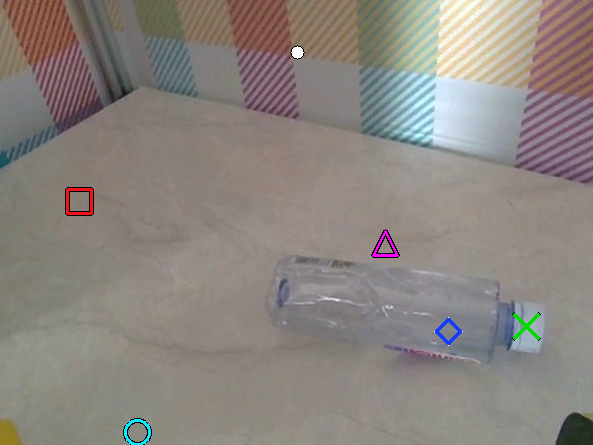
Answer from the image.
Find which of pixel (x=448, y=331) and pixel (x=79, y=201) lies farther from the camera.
Pixel (x=79, y=201)
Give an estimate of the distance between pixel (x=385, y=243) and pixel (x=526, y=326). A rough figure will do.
Around 16 cm
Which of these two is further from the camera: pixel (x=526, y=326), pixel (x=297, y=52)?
Pixel (x=297, y=52)
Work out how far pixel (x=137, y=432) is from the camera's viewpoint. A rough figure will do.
Around 35 cm
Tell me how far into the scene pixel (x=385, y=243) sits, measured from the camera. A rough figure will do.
Around 47 cm
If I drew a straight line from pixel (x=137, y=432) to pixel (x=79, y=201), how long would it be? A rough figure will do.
Around 32 cm
